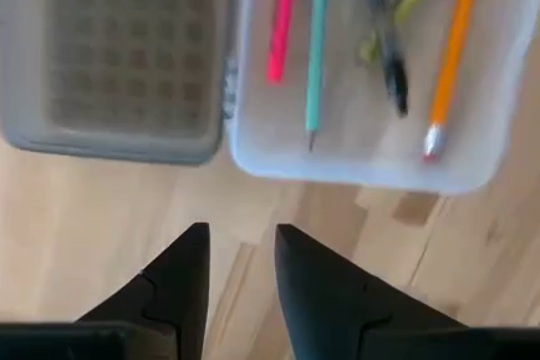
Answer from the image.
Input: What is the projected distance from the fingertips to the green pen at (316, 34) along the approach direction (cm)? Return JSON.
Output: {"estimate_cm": 13.5}
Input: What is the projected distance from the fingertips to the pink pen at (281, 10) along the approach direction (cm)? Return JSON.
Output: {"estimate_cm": 13.8}
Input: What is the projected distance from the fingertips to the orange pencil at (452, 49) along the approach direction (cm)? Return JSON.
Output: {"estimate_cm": 12.6}
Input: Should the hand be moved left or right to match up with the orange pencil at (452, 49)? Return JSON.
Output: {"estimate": "right"}
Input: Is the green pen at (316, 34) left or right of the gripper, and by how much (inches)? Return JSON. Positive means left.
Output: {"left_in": -1.8}
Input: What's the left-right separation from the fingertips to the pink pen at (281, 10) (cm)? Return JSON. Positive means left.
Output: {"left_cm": -2.7}
